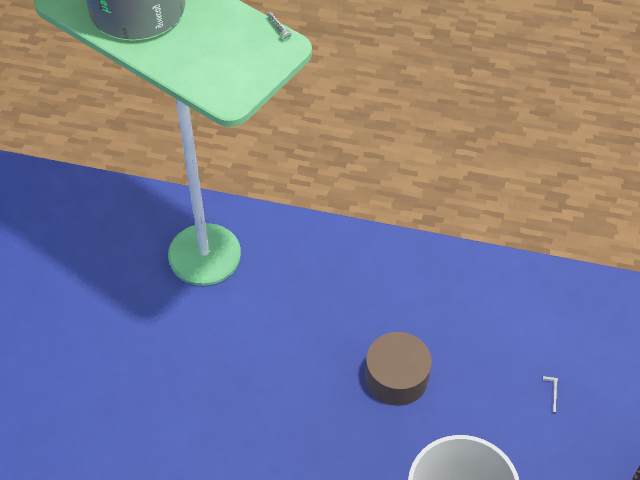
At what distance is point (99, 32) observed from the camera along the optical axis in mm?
766

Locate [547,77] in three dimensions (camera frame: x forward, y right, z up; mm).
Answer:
(2045, 412, 294)

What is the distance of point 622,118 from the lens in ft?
6.525

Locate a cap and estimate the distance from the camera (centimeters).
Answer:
(398, 368), 90.8 centimeters

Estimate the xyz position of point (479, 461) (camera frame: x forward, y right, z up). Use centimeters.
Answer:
(82.6, 11.7, -16.2)

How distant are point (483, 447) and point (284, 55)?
0.312 meters

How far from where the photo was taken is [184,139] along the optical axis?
2.844ft

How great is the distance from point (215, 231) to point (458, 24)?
48.46 inches

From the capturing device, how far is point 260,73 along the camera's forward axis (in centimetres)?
74.5

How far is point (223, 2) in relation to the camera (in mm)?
783

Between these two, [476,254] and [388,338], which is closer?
[388,338]

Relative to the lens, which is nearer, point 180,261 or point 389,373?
point 389,373

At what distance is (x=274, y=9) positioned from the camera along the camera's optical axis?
7.034 ft

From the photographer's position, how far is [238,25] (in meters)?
0.770

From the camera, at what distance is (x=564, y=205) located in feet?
6.166

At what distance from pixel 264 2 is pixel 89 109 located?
0.406 m

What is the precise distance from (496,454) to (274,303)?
0.843 ft

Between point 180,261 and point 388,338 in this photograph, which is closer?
point 388,338
